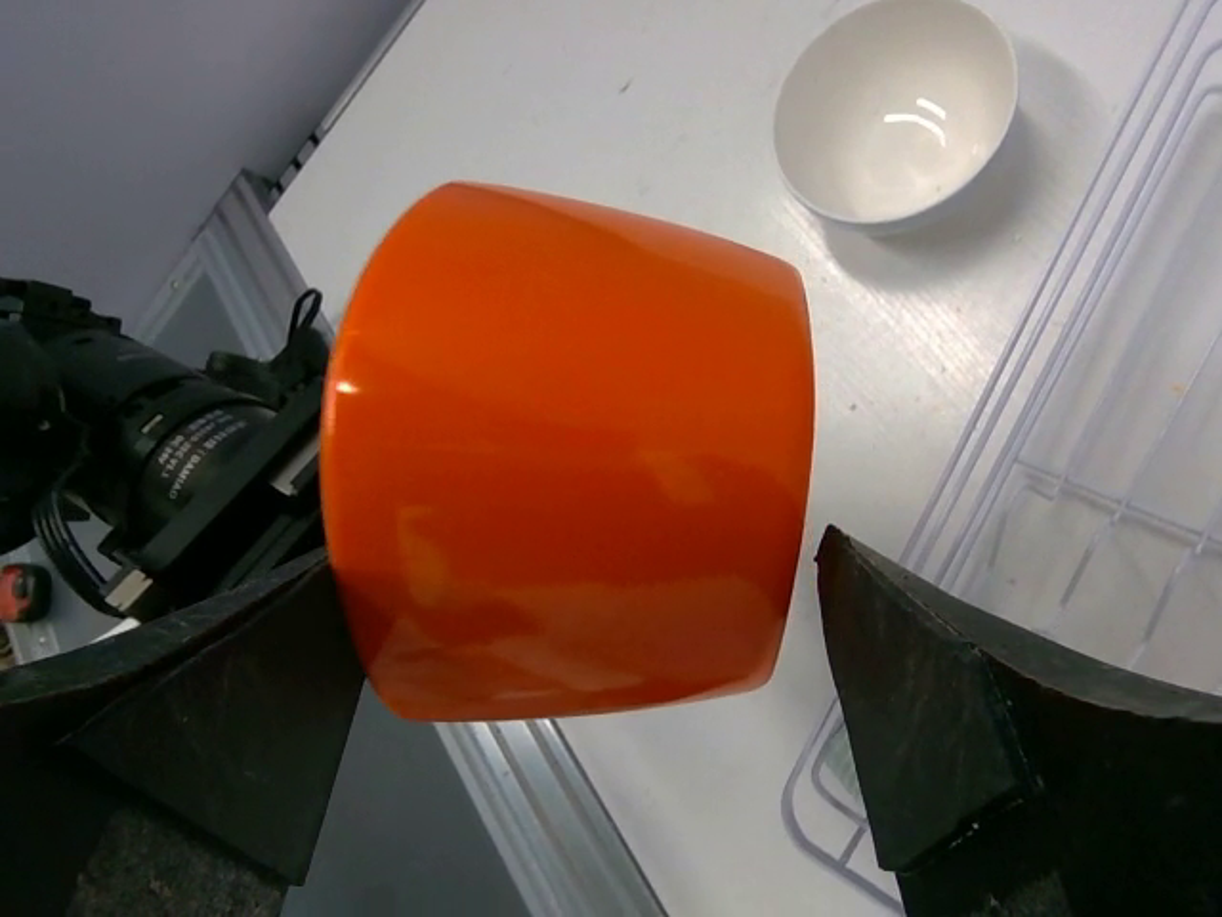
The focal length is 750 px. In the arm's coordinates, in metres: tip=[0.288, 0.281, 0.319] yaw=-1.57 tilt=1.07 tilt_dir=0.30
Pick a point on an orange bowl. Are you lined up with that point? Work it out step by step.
Orange bowl: at (569, 402)
Where the gripper would land if it went straight down: (881, 548)
Gap right in the image ≈ 0.013 m (as if seen from straight overhead; perspective puts the point's pixel left of the landing spot)
Gap up in the image ≈ 0.023 m
Image right, in the arm's axes = (cos(yaw), sin(yaw)) = (cos(-1.57), sin(-1.57)) = (0.001, -1.000)
Image up, in the arm's axes = (-sin(yaw), cos(yaw)) = (1.000, 0.001)
Move = gap right * image right + gap up * image up = 0.013 * (0.001, -1.000) + 0.023 * (1.000, 0.001) = (0.023, -0.013) m
Target = tip + move = (0.288, 0.281) + (0.023, -0.013) = (0.311, 0.268) m
Distance to move = sqrt(0.023^2 + (-0.013)^2) = 0.026 m
Lined up (within 0.02 m)? 0.026 >= 0.02, so no
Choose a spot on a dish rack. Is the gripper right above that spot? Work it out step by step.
Dish rack: at (1072, 520)
Where the gripper would land if it went straight down: (881, 548)
Gap right in the image ≈ 0.093 m
Gap up in the image ≈ 0.014 m
Image right, in the arm's axes = (cos(yaw), sin(yaw)) = (cos(-1.57), sin(-1.57)) = (0.001, -1.000)
Image up, in the arm's axes = (-sin(yaw), cos(yaw)) = (1.000, 0.001)
Move = gap right * image right + gap up * image up = 0.093 * (0.001, -1.000) + 0.014 * (1.000, 0.001) = (0.014, -0.093) m
Target = tip + move = (0.288, 0.281) + (0.014, -0.093) = (0.302, 0.188) m
Distance to move = sqrt(0.014^2 + (-0.093)^2) = 0.094 m
Lined up (within 0.02 m)? 0.094 >= 0.02, so no
